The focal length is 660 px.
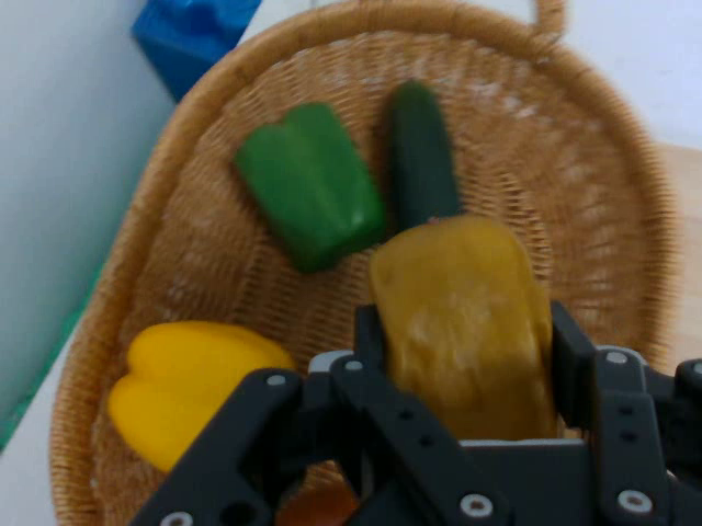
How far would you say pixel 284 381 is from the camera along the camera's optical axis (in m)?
0.141

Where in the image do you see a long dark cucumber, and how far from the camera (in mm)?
[422,158], 361 mm

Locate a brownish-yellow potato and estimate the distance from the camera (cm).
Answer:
[462,322], 16.7 cm

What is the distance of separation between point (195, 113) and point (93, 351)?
5.12 inches

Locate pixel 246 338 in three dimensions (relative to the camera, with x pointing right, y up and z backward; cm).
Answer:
(-5.1, -3.7, -31.8)

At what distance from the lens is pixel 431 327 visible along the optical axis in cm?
16.9

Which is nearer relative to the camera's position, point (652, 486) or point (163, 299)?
point (652, 486)

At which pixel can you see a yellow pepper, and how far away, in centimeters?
(188, 379), 30.0 centimeters

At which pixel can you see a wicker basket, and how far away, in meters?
(570, 141), 0.364 meters

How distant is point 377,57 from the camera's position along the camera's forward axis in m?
0.381

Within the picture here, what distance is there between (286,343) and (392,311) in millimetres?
204

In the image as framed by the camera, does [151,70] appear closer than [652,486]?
No

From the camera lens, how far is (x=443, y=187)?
0.355m

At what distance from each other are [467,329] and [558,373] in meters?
0.025

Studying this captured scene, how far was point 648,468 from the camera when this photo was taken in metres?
0.101

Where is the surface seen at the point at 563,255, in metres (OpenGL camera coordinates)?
(0.117, 0.004, -0.370)

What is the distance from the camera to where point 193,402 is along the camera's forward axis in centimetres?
29.6

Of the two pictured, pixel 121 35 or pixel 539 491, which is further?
pixel 121 35

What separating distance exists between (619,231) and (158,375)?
241 millimetres

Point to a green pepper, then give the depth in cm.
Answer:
(309,184), 34.6 cm

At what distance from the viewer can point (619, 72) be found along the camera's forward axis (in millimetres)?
452

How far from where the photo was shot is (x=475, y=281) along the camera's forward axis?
0.565 ft
